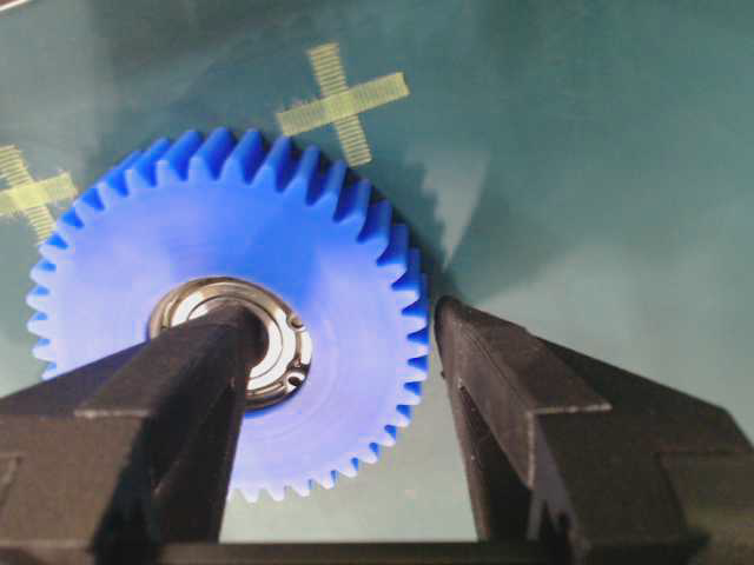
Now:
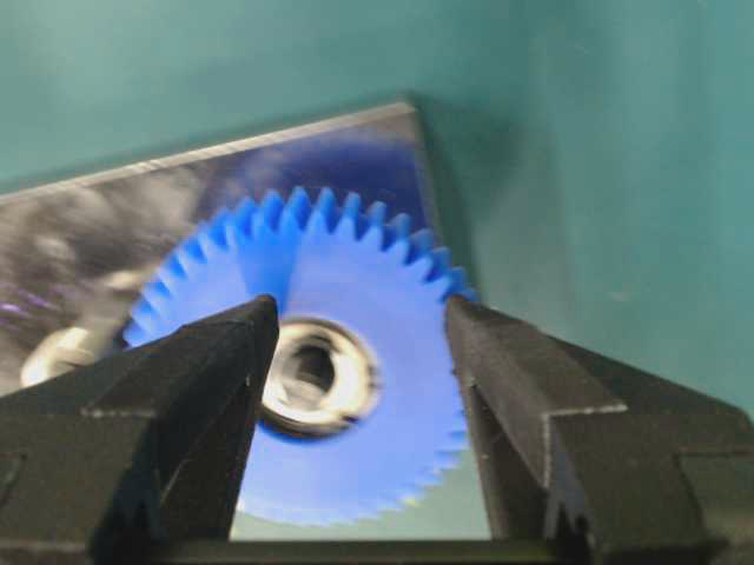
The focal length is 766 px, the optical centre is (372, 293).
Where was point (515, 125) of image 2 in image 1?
out of view
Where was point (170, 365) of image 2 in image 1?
on the gripper
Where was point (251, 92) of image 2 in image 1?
out of view
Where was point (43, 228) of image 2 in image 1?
out of view
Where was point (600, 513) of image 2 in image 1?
on the gripper
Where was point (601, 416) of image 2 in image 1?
on the gripper
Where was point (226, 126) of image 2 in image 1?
out of view
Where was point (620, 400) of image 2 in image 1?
on the gripper
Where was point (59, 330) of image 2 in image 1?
out of view
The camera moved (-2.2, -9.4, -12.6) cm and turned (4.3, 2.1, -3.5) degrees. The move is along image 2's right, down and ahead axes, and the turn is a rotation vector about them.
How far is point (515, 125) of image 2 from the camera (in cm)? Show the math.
In image 1: out of view, so can't triangulate
Depth ~ 22.6 cm
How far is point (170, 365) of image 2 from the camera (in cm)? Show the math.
In image 1: it moves with the camera, so can't triangulate
Depth ~ 10.8 cm
